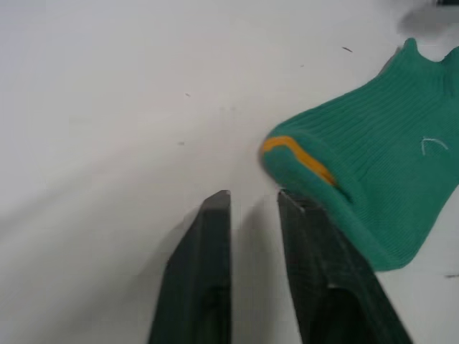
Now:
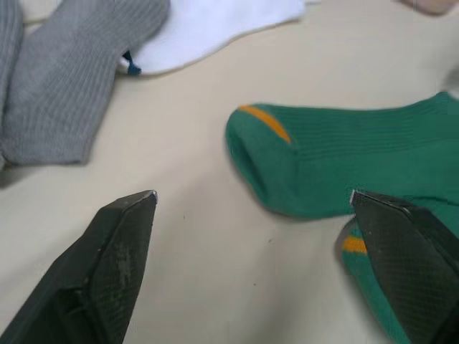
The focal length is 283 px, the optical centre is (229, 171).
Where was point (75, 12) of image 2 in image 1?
out of view
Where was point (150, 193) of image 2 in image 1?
on the gripper
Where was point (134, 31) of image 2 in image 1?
out of view
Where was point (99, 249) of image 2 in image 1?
on the gripper
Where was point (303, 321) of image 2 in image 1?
hidden
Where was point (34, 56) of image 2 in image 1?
out of view
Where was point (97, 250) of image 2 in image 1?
on the gripper
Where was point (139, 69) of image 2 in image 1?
out of view
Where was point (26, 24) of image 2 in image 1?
out of view
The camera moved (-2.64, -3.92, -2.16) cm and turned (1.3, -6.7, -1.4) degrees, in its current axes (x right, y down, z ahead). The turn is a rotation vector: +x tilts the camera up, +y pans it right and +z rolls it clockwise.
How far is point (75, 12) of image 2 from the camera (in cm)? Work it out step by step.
Match in image 1: out of view, so can't triangulate
Depth by eye ~ 19.9 cm
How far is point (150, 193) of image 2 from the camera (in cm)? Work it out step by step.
Match in image 1: it moves with the camera, so can't triangulate
Depth by eye ~ 9.6 cm
